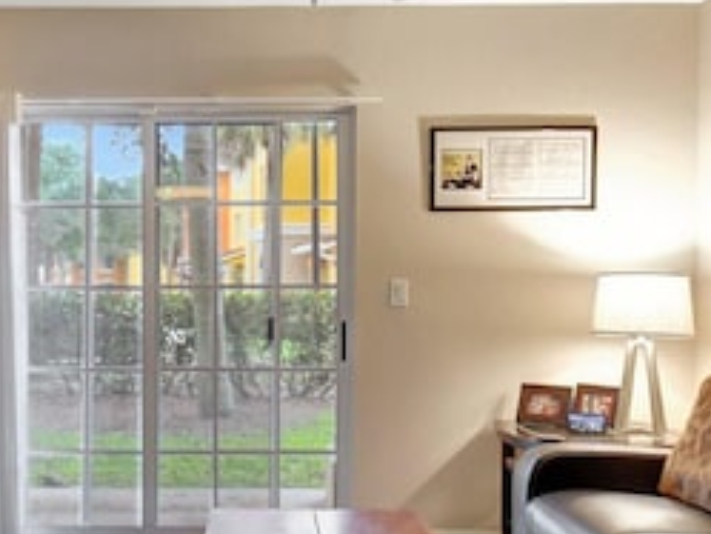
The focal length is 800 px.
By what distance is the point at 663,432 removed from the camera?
3531 mm

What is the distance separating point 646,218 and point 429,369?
1193 millimetres

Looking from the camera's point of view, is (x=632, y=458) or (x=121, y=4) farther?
(x=121, y=4)

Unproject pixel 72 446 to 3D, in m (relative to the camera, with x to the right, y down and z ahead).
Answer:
(-1.34, 0.85, 3.60)

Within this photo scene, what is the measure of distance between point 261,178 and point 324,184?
29 cm

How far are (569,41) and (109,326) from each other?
8.13 ft

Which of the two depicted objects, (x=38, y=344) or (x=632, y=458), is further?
(x=38, y=344)

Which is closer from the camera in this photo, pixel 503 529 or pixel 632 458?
pixel 632 458

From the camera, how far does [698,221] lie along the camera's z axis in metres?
3.92

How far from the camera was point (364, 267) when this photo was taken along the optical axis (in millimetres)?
3711

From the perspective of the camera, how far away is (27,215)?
3.55 m

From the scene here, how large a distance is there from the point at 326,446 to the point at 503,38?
2.04 meters

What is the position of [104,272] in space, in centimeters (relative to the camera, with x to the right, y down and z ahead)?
(-119, 3, 361)

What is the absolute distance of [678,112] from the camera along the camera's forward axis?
3.91m

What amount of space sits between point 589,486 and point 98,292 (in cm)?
219

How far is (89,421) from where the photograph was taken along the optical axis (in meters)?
3.60

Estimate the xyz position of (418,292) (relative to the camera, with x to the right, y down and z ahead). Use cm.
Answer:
(25, 12, 375)

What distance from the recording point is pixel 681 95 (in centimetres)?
392

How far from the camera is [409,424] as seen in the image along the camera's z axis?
374 cm

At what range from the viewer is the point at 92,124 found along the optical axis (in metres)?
3.59

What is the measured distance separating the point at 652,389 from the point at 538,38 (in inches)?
63.5
